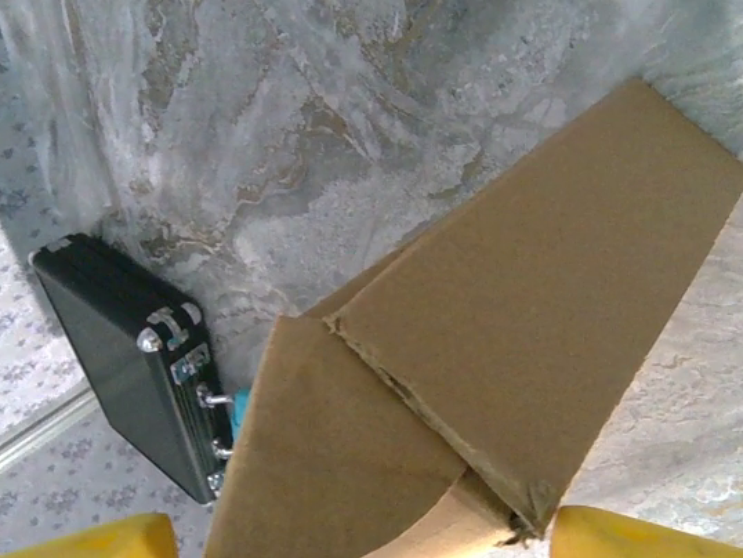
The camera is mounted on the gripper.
is the brown paper box @ (428, 410) within 11 mm of the gripper axis? Write 1 for yes and 0 for no.
=> 0
Which direction, right or left, gets the black case @ (137, 332) over to the brown paper box @ (428, 410)?
=> right
Imagine the robot picked up the brown paper box @ (428, 410) and placed it at the black case @ (137, 332). Would it have moved the object closer to the camera or farther from the camera?
=> farther
